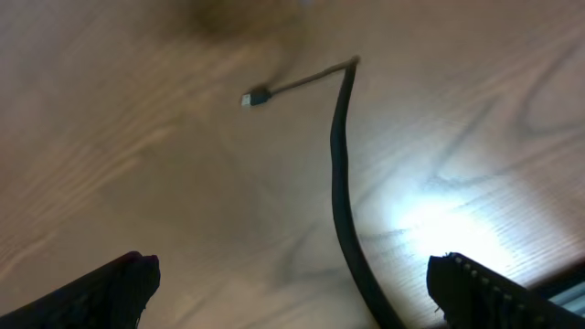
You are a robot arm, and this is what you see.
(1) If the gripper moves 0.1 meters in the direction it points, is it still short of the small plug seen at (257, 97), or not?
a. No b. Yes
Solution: b.
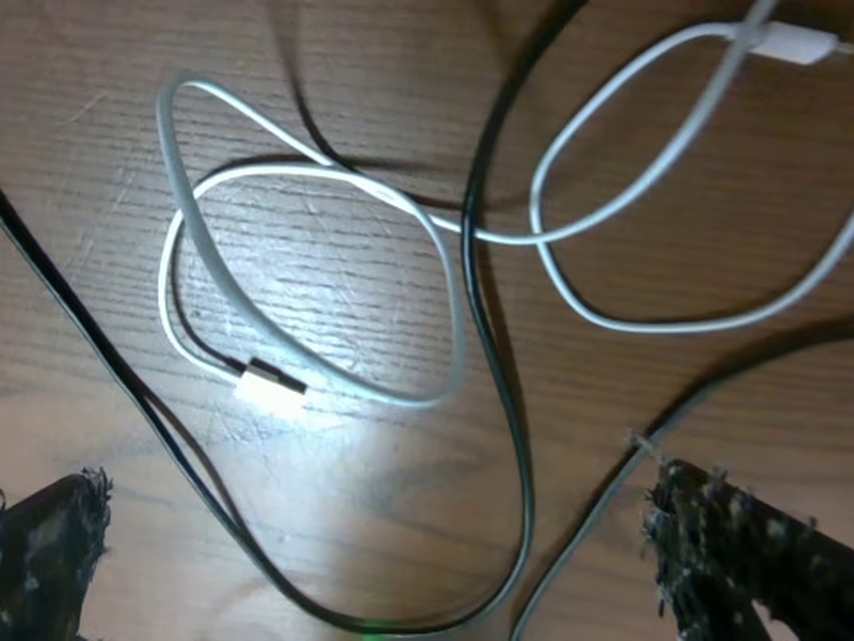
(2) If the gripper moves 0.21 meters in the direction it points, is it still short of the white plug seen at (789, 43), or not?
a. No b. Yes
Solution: a.
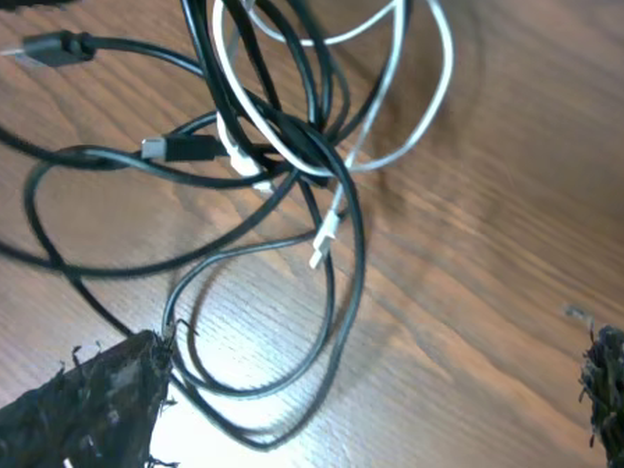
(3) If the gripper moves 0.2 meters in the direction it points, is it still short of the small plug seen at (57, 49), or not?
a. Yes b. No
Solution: b.
